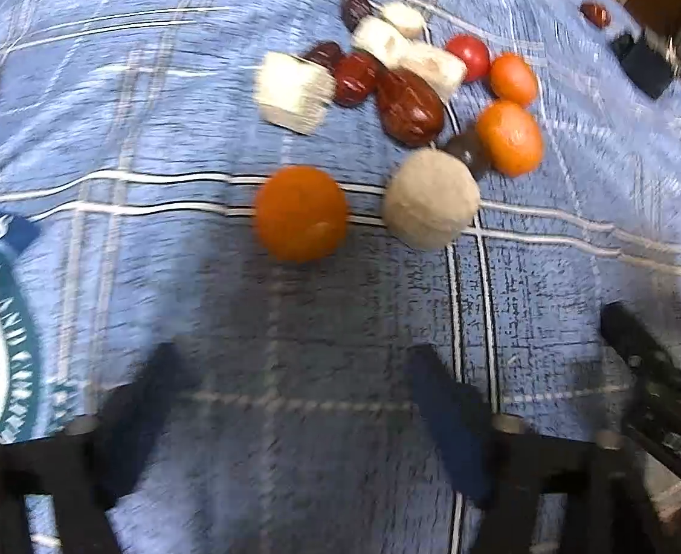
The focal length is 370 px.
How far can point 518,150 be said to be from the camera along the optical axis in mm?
147

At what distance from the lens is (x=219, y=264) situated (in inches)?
5.20

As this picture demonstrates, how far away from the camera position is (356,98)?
0.159m

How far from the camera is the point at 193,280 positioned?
0.128 meters

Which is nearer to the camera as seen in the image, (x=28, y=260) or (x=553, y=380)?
(x=28, y=260)

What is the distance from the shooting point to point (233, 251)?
13.5 centimetres

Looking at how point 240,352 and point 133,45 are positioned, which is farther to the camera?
point 133,45

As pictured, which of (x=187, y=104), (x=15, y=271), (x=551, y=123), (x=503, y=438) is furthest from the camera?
(x=551, y=123)

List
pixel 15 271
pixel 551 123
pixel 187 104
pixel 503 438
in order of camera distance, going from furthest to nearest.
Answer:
1. pixel 551 123
2. pixel 187 104
3. pixel 15 271
4. pixel 503 438

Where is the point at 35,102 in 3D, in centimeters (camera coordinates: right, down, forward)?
(-17.1, -9.8, 14.0)

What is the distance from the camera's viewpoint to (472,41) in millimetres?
170

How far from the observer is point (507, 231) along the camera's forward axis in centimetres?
15.9

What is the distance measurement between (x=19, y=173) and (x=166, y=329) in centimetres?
11.7

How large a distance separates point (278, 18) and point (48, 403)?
221 mm

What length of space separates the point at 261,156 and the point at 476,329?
0.114 m

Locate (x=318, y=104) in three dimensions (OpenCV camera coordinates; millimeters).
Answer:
(-8, -76, 151)

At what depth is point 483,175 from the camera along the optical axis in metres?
0.156

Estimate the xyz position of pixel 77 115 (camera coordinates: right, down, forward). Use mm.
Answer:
(-129, -79, 137)

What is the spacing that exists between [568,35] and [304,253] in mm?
344

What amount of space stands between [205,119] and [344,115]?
0.215 feet

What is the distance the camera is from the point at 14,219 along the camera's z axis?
12.0cm

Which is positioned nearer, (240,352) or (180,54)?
(240,352)

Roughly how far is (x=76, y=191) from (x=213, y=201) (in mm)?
65
